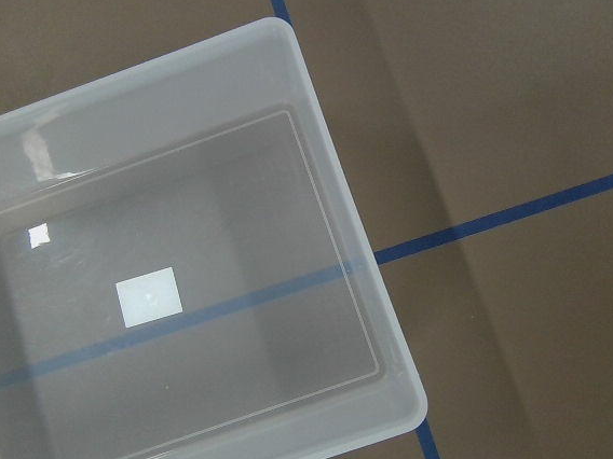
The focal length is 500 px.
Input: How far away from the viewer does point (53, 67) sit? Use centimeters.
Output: It's roughly 40.5 centimeters from the lens.
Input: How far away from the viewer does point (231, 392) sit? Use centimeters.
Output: It's roughly 36.4 centimeters from the lens.
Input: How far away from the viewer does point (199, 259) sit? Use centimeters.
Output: It's roughly 37.7 centimeters from the lens.
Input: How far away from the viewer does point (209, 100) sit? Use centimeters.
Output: It's roughly 36.1 centimeters from the lens.
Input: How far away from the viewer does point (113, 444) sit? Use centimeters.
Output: It's roughly 36.5 centimeters from the lens.
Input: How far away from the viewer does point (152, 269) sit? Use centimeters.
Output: It's roughly 37.9 centimeters from the lens.
